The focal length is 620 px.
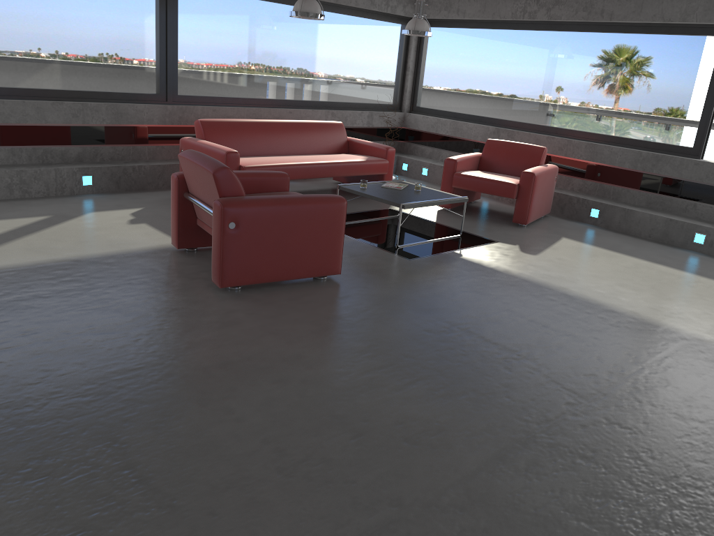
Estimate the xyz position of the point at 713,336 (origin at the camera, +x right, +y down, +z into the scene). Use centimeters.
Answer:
(262, 50, 454)

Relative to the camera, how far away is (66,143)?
6925 millimetres

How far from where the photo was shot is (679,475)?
2.83 meters

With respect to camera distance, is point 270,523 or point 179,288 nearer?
point 270,523

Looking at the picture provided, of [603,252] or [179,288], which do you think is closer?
[179,288]

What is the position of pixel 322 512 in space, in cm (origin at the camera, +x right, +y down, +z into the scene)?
(-13, 94, 238)

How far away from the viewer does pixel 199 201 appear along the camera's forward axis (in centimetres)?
482

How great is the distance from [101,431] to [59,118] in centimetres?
516

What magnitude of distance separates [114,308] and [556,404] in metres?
2.77

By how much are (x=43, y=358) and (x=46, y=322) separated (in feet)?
1.57

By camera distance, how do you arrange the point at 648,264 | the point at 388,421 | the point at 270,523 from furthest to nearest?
the point at 648,264
the point at 388,421
the point at 270,523

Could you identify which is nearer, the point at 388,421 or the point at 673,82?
the point at 388,421

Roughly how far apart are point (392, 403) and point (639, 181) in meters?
5.94

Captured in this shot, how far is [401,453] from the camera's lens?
9.15 ft

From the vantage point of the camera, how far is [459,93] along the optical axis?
9.80 metres

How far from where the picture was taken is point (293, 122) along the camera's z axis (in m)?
8.04

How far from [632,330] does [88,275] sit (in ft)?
13.1

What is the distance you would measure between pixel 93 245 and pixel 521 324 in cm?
354

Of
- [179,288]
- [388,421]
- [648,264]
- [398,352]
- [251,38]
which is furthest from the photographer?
[251,38]

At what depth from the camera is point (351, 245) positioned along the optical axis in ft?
19.5

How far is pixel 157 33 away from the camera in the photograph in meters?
7.40

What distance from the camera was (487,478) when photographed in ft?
8.79

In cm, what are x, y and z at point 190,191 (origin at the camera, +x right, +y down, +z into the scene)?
(-137, -62, 506)
